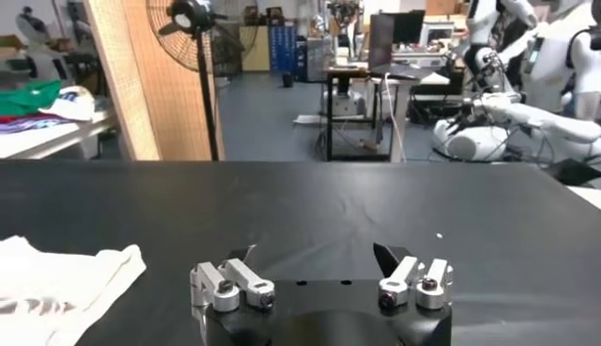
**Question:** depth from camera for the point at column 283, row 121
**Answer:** 3.67 metres

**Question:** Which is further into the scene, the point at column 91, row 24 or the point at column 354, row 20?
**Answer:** the point at column 354, row 20

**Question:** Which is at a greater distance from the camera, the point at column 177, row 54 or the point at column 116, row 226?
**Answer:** the point at column 177, row 54

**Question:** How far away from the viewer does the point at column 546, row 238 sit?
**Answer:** 0.38 metres

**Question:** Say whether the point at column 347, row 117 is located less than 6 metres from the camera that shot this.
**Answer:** yes

